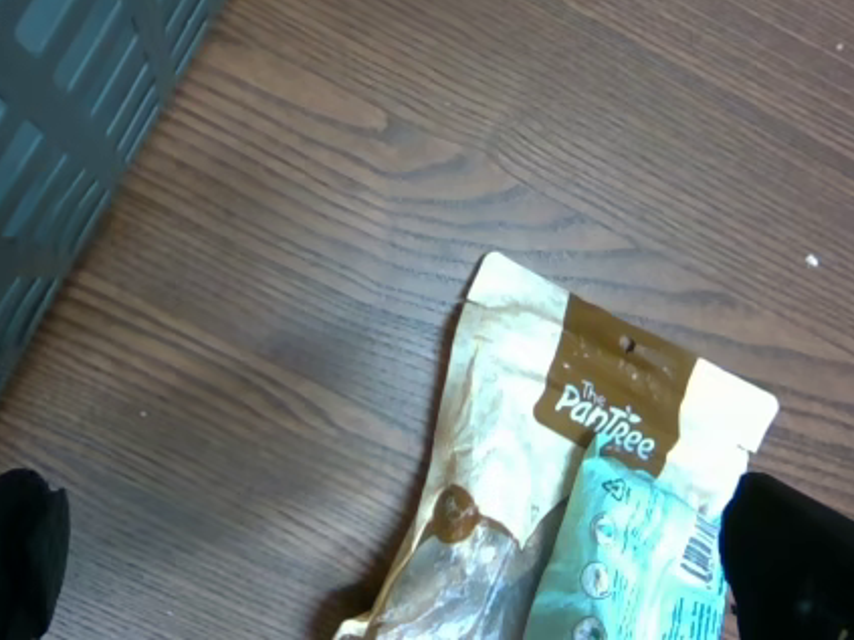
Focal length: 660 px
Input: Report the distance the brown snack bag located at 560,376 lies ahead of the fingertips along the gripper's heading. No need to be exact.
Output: 0.16 m.
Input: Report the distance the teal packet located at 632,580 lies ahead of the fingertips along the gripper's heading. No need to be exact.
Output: 0.10 m.
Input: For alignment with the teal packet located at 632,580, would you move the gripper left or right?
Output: Right, judging by the image.
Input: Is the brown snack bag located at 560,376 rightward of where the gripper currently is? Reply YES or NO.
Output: YES.
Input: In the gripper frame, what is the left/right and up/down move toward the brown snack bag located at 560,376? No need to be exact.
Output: It's 0.08 m right and 0.09 m down in the gripper's frame.
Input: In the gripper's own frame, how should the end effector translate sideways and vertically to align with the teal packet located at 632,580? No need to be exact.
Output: In the end effector's frame, pointing the fingers straight at the teal packet located at 632,580 calls for a shift of 0.10 m right and 0.14 m down.
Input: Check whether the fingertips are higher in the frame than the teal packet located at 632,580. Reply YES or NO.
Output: YES.
